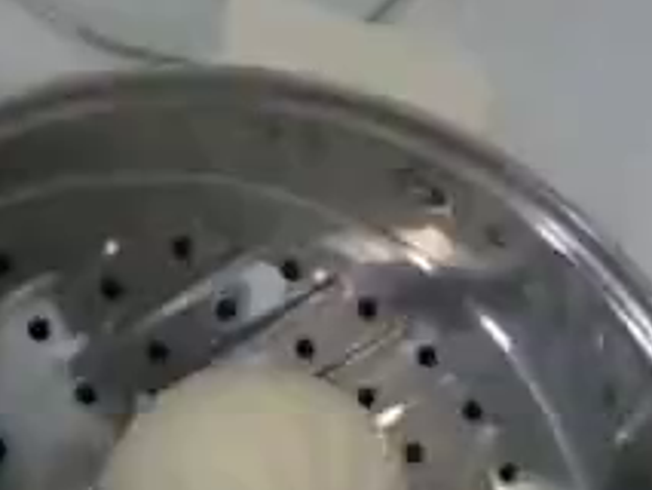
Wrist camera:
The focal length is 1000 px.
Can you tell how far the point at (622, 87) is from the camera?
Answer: About 0.560m.
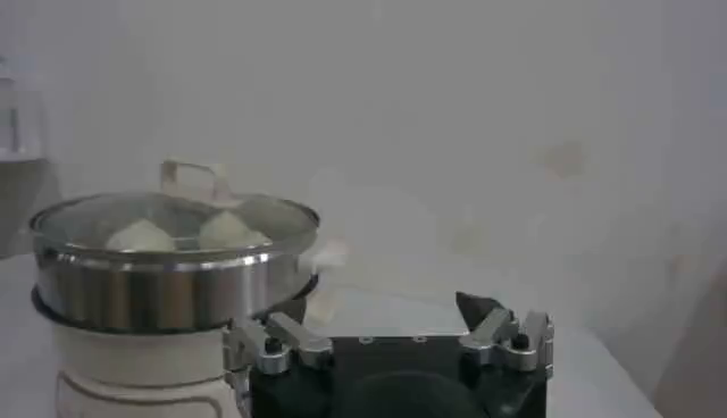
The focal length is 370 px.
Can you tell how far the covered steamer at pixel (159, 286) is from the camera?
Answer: About 0.298m.
